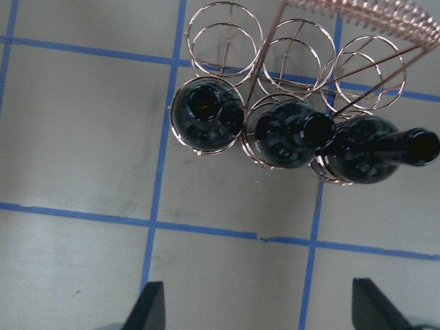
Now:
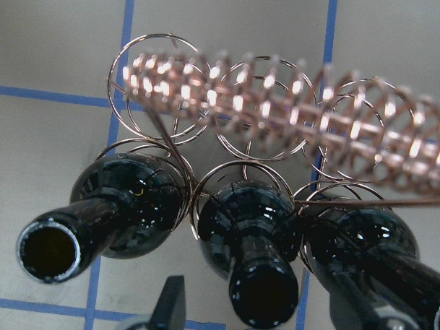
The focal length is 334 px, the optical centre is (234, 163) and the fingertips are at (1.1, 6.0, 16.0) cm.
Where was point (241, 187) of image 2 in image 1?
[284, 102]
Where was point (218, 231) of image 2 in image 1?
[273, 129]
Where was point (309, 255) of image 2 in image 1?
[329, 157]
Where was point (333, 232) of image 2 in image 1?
[346, 135]
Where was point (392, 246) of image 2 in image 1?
[385, 133]
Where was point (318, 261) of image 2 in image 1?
[338, 156]
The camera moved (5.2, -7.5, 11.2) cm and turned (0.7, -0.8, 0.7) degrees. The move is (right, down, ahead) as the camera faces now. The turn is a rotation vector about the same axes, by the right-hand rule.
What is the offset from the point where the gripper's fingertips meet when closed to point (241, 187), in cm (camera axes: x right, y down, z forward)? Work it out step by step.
In image 1: (284, 102)
Lens distortion: small
With the camera's turn undone = (284, 102) rotated by (-0.7, 0.8, -0.7) degrees = (288, 105)
Parallax in y = 105 - 187 = -82 px
Pixels from centre = 105 - 163 = -58 px
Depth = (focal length × move down - pixels from centre × move ahead) / parallax = (334 × (-7.5) - (-58) × 11.2) / (-82) = (-2505 - (-649.6)) / (-82) = -1855.4 / (-82) = 22.6 cm
Right of the camera = (x - centre x) × depth / focal length = (241 - 234) × 22.6 / 334 = 0.5 cm
Down from the camera = (y - centre y) × depth / focal length = (187 - 163) × 22.6 / 334 = 1.6 cm
From the fingertips = (right, down, depth) - fingertips = (0.5, 1.6, 22.6) - (1.1, 6.0, 16.0) = (-0.6, -4.4, 6.6) cm
Would closing now pinch that exact spot? no
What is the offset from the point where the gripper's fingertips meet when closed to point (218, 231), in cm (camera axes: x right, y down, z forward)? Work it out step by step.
In image 1: (273, 129)
Lens distortion: small
With the camera's turn undone = (273, 129) rotated by (-0.7, 0.8, -0.7) degrees = (277, 133)
Parallax in y = 133 - 231 = -98 px
Pixels from centre = 133 - 163 = -30 px
Depth = (focal length × move down - pixels from centre × move ahead) / parallax = (334 × (-7.5) - (-30) × 11.2) / (-98) = (-2505 - (-336)) / (-98) = -2169 / (-98) = 22.1 cm
Right of the camera = (x - centre x) × depth / focal length = (218 - 234) × 22.1 / 334 = -1.1 cm
Down from the camera = (y - centre y) × depth / focal length = (231 - 163) × 22.1 / 334 = 4.5 cm
From the fingertips = (right, down, depth) - fingertips = (-1.1, 4.5, 22.1) - (1.1, 6.0, 16.0) = (-2.2, -1.5, 6.1) cm
Would closing now pinch that exact spot? no
